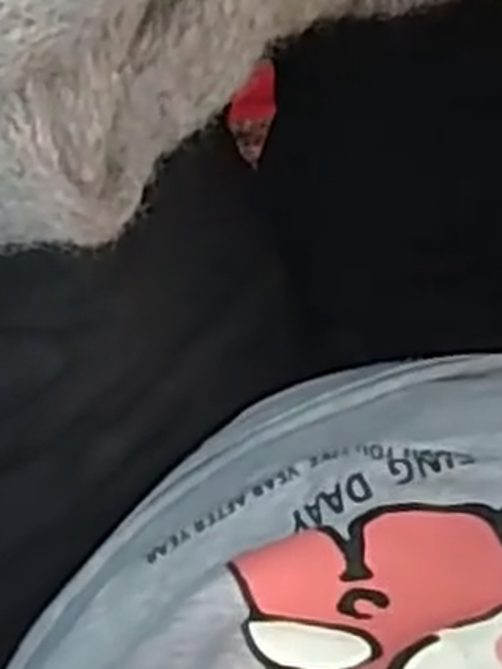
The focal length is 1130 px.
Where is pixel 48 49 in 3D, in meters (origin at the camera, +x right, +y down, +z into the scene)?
(-0.041, -0.058, 0.222)

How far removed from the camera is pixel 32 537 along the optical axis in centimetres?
34.4

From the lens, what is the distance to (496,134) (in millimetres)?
375

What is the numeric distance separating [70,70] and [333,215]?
0.166 m

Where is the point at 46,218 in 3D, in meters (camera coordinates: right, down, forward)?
(-0.049, -0.028, 0.269)

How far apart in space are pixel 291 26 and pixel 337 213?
0.114 meters

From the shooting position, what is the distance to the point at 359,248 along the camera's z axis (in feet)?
1.300

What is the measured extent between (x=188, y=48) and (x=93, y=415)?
0.417 feet

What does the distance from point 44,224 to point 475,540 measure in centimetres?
12.9

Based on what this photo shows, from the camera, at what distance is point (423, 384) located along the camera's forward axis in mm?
345

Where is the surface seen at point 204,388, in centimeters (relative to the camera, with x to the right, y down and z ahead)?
(-1.5, 1.7, 35.9)

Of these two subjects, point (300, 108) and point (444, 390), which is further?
point (300, 108)

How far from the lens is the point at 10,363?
0.336 m

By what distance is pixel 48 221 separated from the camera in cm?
26.9

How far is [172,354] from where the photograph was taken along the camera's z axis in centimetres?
34.7

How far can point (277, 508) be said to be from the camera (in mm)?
305

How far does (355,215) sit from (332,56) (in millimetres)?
56

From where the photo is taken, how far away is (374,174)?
391 millimetres

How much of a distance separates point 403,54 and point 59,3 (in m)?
0.189
